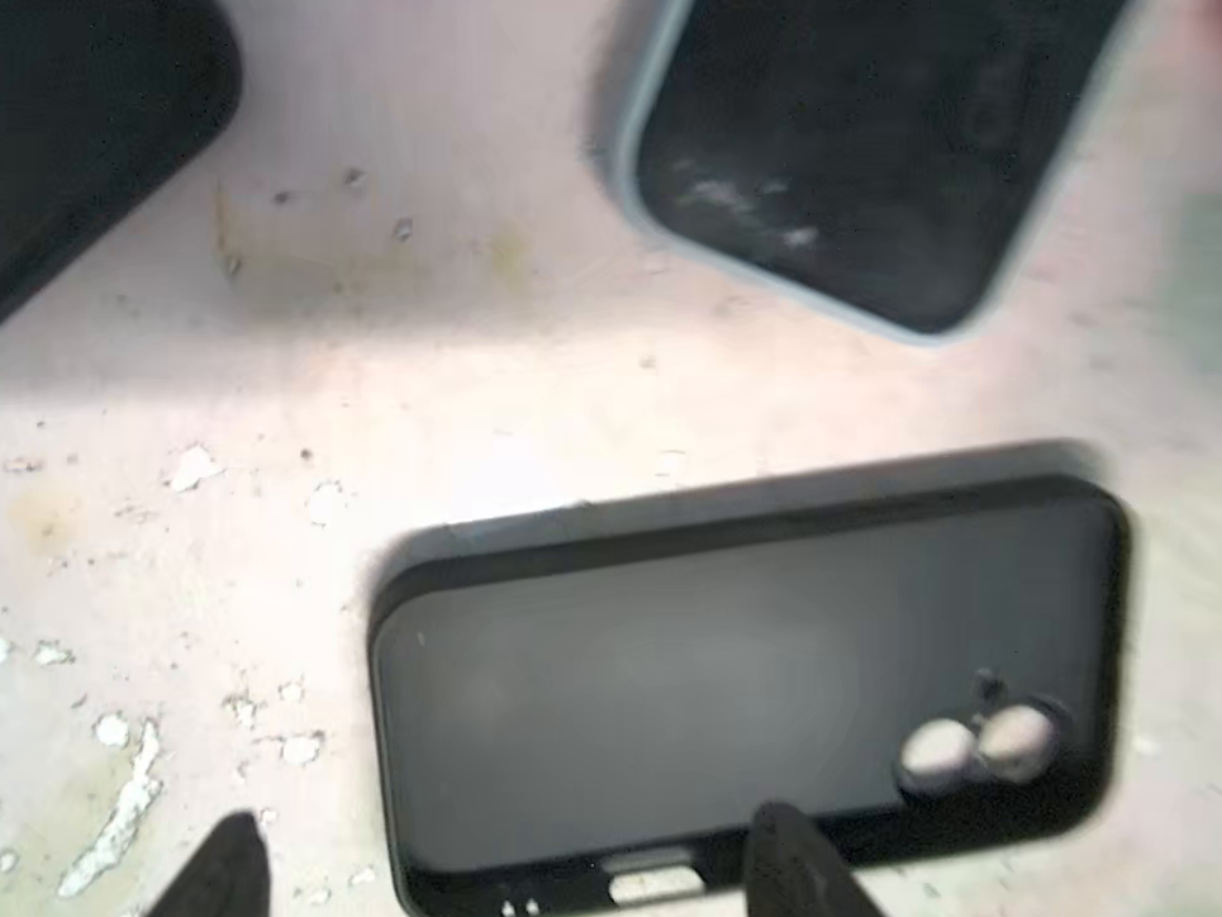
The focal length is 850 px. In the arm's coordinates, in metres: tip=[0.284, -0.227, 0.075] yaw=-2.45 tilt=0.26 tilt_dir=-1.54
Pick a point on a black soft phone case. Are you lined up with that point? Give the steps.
Black soft phone case: at (712, 682)
Where the gripper would land: (436, 557)
Error right in the picture ≈ 0.055 m
Error up in the picture ≈ -0.030 m
Picture right, in the arm's axes = (cos(yaw), sin(yaw)) = (cos(-2.45), sin(-2.45)) = (-0.770, -0.638)
Picture up, in the arm's axes = (-sin(yaw), cos(yaw)) = (0.638, -0.770)
Move = error right * picture right + error up * picture up = 0.055 * (-0.770, -0.638) + (-0.030) * (0.638, -0.770) = (-0.061, -0.012) m
Target = tip + move = (0.284, -0.227) + (-0.061, -0.012) = (0.223, -0.239) m
Distance to move = sqrt((-0.061)^2 + (-0.012)^2) = 0.062 m
Lined up (within 0.02 m)? 0.062 >= 0.02, so no
